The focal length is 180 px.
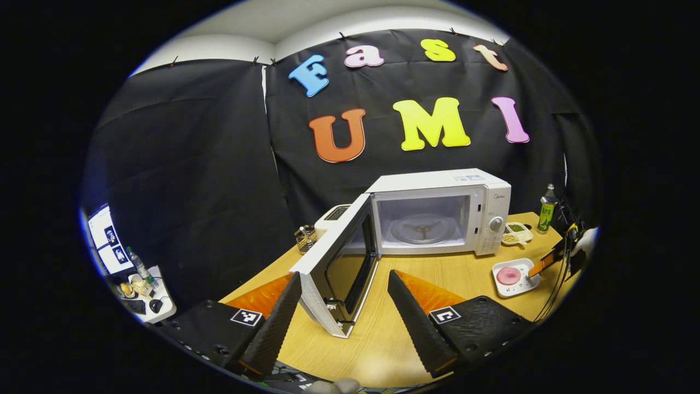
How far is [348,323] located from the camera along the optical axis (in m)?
0.26

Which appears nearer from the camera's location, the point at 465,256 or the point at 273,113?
the point at 465,256

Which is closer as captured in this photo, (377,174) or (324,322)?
(324,322)

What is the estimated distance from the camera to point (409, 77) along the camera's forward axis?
2.125ft

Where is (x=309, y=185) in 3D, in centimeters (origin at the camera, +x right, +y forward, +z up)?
(-21.2, 92.1, 8.5)

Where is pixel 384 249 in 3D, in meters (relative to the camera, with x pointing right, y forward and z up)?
(0.115, 0.539, -0.185)

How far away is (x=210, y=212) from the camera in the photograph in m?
0.69

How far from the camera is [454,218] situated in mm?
573

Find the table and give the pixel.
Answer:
(383, 339)

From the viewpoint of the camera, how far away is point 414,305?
86 millimetres

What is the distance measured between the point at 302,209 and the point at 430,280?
808 mm

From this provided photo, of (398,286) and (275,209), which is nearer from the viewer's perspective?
(398,286)

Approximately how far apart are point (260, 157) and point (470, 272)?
1.07 m

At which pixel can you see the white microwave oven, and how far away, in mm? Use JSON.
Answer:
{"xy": [437, 213], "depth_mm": 624}

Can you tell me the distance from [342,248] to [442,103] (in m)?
0.86

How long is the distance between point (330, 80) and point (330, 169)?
0.59 meters

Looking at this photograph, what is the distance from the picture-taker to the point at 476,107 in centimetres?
57.9

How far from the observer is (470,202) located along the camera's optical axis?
39.4 cm

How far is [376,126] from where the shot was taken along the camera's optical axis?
78.3 centimetres
